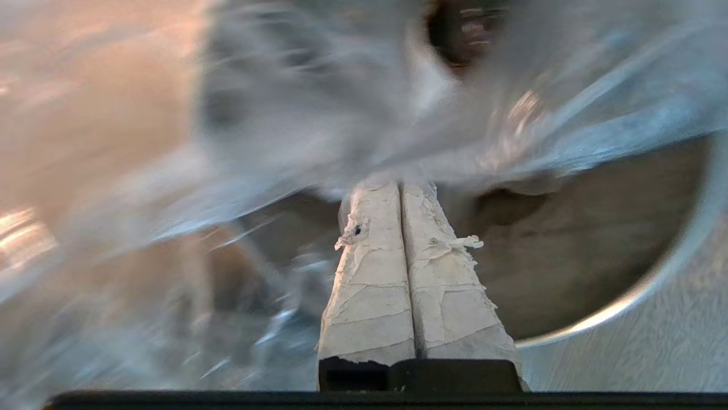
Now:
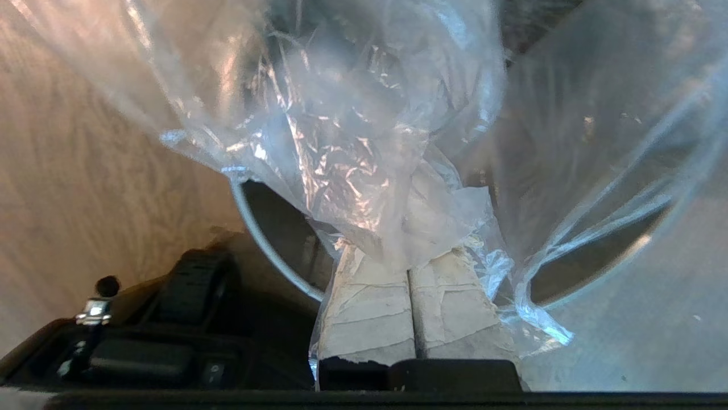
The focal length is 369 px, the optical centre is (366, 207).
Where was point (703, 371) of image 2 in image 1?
out of view
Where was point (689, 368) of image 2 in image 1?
out of view
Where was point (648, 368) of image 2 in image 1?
out of view
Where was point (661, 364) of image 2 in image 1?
out of view
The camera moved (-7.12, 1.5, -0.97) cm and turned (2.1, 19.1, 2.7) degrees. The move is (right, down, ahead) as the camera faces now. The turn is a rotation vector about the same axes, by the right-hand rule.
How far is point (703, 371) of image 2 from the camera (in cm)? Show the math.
Match in image 1: out of view, so can't triangulate
Estimated depth ≈ 70.1 cm
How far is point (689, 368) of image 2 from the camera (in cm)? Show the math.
Match in image 1: out of view, so can't triangulate
Estimated depth ≈ 69.8 cm
